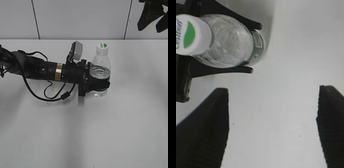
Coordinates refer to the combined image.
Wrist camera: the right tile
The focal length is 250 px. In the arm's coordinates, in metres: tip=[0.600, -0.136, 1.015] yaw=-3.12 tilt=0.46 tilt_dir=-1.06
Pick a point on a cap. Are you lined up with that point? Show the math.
Cap: at (185, 32)
Going straight down, the gripper lands at: (308, 66)
Offset right in the image ≈ -0.081 m
Offset up in the image ≈ 0.040 m
Image right, in the arm's axes = (cos(yaw), sin(yaw)) = (cos(-3.12), sin(-3.12)) = (-1.000, -0.022)
Image up, in the arm's axes = (-sin(yaw), cos(yaw)) = (0.022, -1.000)
Move = offset right · image right + offset up · image up = -0.081 · (-1.000, -0.022) + 0.040 · (0.022, -1.000) = (0.082, -0.038) m
Target = tip + move = (0.600, -0.136) + (0.082, -0.038) = (0.682, -0.174) m
Length of the move = √(0.082² + (-0.038)²) = 0.090 m
Lined up (within 0.02 m)? 0.090 ≥ 0.02, so no
